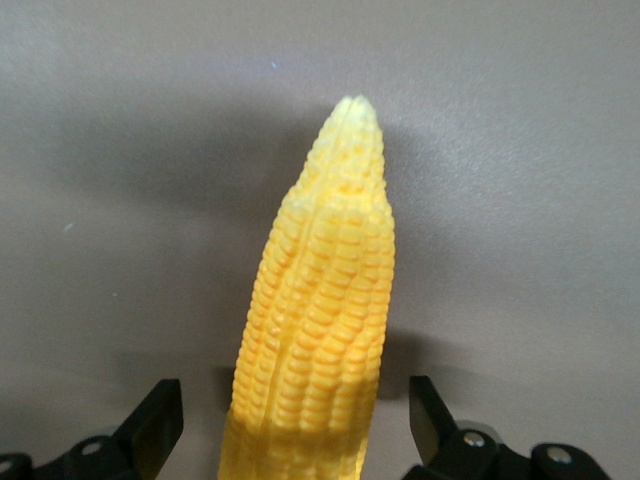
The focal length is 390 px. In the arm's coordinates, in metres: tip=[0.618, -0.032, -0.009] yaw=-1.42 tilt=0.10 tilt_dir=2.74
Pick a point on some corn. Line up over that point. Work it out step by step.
Corn: pixel (307, 367)
Going straight down, the gripper lands at: (297, 382)
Offset right in the image ≈ 0.009 m
Offset up in the image ≈ 0.033 m
Image right, in the arm's axes = (cos(yaw), sin(yaw)) = (cos(-1.42), sin(-1.42)) = (0.150, -0.989)
Image up, in the arm's axes = (-sin(yaw), cos(yaw)) = (0.989, 0.150)
Move = offset right × image right + offset up × image up = 0.009 × (0.150, -0.989) + 0.033 × (0.989, 0.150) = (0.034, -0.004) m
Goal = tip + move = (0.618, -0.032) + (0.034, -0.004) = (0.652, -0.036) m
Length of the move = √(0.034² + (-0.004)²) = 0.034 m
Lined up to begin with (within 0.02 m)? 0.034 ≥ 0.02, so no
